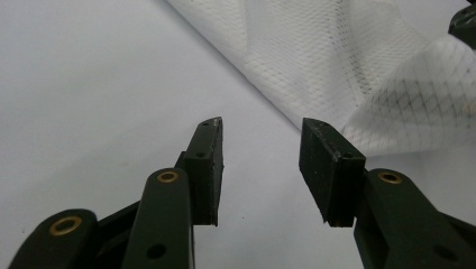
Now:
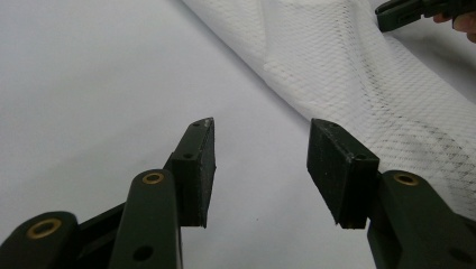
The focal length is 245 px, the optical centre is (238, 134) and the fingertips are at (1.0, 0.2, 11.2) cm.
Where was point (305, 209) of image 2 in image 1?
[295, 207]
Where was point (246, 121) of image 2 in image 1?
[236, 120]
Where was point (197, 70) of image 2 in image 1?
[187, 70]
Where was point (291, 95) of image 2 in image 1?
[275, 94]
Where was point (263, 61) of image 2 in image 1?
[243, 60]
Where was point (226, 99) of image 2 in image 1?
[217, 98]
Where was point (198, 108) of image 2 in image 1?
[193, 108]
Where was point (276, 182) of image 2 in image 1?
[267, 181]
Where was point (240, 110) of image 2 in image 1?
[230, 109]
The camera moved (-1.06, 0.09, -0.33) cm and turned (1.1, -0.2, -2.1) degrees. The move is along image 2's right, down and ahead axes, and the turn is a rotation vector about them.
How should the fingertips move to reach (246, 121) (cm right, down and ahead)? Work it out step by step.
In image 1: (236, 120)
Lens distortion: small
With the camera's turn undone = (236, 120) rotated by (-1.1, 0.2, 2.1) degrees = (237, 125)
Disparity in x = 237 - 246 = -9 px, too small to triangulate
Depth ~ 18.5 cm
Right of the camera = (x - centre x) * depth / focal length = (246 - 238) * 18.5 / 245 = 0.6 cm
Down from the camera = (y - centre y) * depth / focal length = (121 - 134) * 18.5 / 245 = -1.0 cm
Offset = (right, down, depth) - fingertips = (0.6, -1.0, 18.5) - (1.0, 0.2, 11.2) = (-0.4, -1.2, 7.3) cm
Would the fingertips close on that exact spot? no
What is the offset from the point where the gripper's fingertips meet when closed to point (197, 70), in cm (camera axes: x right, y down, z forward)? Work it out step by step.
In image 1: (187, 70)
Lens distortion: small
With the camera's turn undone = (187, 70) rotated by (-1.1, 0.2, 2.1) degrees = (190, 73)
Disparity in x = 190 - 197 = -7 px, too small to triangulate
Depth ~ 19.4 cm
Right of the camera = (x - centre x) * depth / focal length = (197 - 238) * 19.4 / 245 = -3.2 cm
Down from the camera = (y - centre y) * depth / focal length = (70 - 134) * 19.4 / 245 = -5.1 cm
Offset = (right, down, depth) - fingertips = (-3.2, -5.1, 19.4) - (1.0, 0.2, 11.2) = (-4.2, -5.3, 8.2) cm
Would the fingertips close on that exact spot? no
